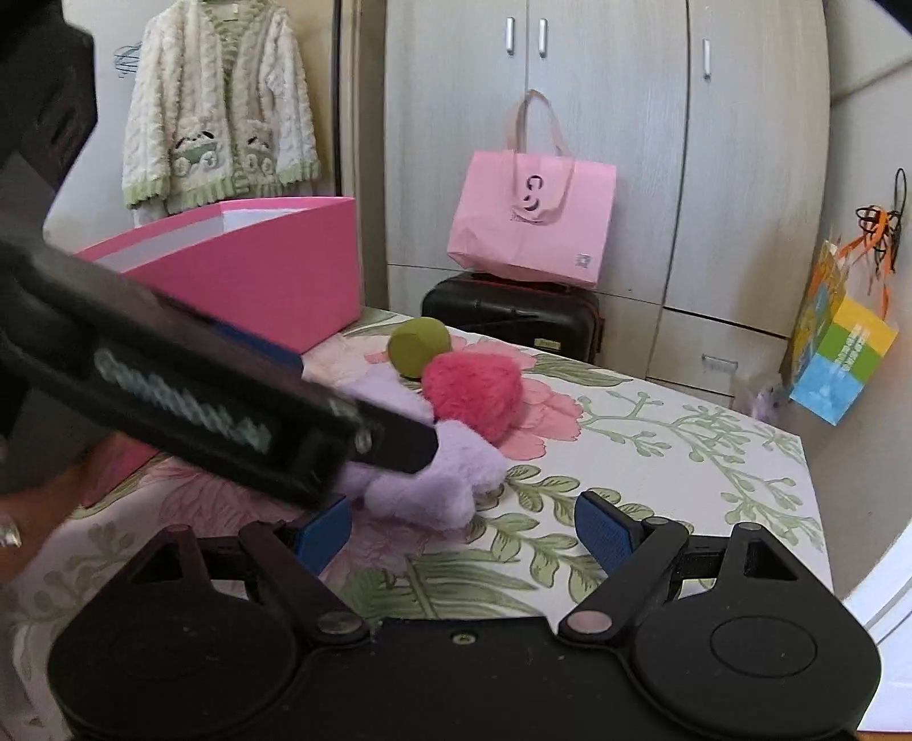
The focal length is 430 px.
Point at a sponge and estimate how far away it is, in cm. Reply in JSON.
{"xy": [422, 338], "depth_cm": 26.4}
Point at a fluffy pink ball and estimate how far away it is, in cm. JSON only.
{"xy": [476, 389], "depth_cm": 22.4}
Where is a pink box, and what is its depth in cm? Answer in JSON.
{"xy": [273, 268], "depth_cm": 25.3}
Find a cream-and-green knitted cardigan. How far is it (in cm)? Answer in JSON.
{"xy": [220, 124], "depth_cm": 73.5}
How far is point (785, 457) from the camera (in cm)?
22.8
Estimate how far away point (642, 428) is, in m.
0.246
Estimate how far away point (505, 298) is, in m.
0.784
